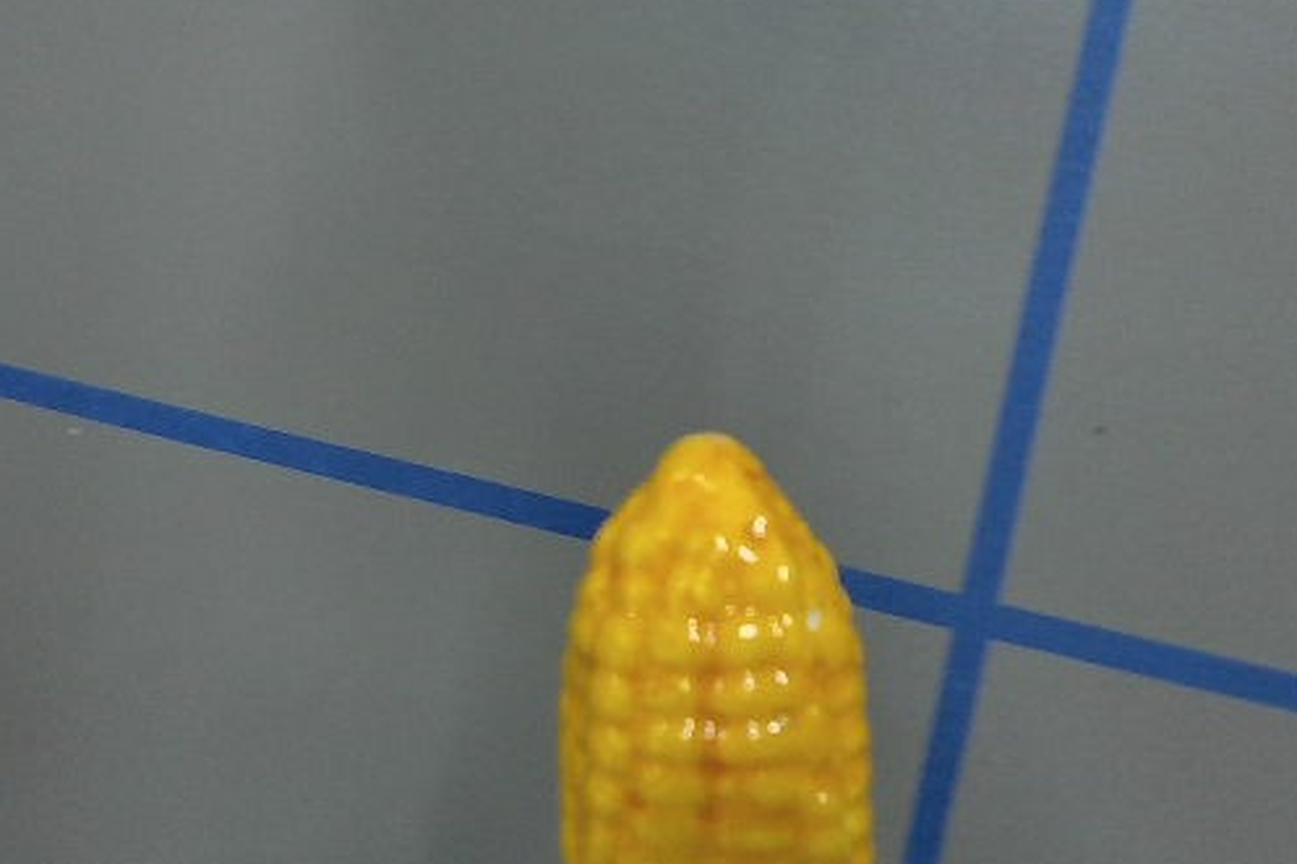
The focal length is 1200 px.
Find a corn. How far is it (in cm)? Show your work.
Location: (713, 698)
Edges: (564, 690), (862, 690)
Size in pixels = 862 - 564 = 298 px
Real size: about 3.8 cm
Distance from the camera = focal length * real size / size in pixels = 1200 * 3.8 / 298 = 15.3 cm
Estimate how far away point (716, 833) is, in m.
0.140
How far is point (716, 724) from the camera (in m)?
0.143
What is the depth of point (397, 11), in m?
0.341
